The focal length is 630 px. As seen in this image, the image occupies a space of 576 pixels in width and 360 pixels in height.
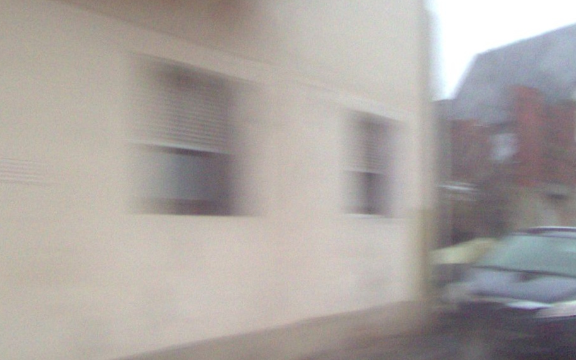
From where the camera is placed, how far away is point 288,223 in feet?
20.5

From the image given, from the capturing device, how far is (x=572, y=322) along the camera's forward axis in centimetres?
648

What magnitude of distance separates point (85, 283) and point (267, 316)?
79.0 inches

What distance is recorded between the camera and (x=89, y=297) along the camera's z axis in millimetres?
4398

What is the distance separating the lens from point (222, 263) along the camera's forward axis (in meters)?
5.50

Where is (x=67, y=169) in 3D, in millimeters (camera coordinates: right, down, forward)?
(-1531, -62, 4393)

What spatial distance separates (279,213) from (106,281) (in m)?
2.08

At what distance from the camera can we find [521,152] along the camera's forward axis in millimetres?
12129

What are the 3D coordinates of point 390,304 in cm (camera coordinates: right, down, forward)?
(125, 147, 756)

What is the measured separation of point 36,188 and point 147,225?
92 cm

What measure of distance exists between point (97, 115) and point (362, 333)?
13.1ft

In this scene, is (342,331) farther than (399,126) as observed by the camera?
No

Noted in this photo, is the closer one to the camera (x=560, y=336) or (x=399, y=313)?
(x=560, y=336)

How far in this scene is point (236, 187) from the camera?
5964 mm

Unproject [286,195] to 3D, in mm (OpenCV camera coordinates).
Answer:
(-21, 156, 6246)

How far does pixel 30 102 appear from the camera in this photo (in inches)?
165

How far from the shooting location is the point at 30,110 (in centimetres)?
418

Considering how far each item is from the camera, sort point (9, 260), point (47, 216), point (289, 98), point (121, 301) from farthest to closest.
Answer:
point (289, 98) > point (121, 301) > point (47, 216) > point (9, 260)

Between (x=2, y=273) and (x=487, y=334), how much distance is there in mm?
5176

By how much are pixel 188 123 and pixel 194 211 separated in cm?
76

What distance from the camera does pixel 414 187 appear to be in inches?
330

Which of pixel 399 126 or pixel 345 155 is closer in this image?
pixel 345 155

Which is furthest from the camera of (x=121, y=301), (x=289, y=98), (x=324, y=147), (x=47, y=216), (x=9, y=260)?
(x=324, y=147)
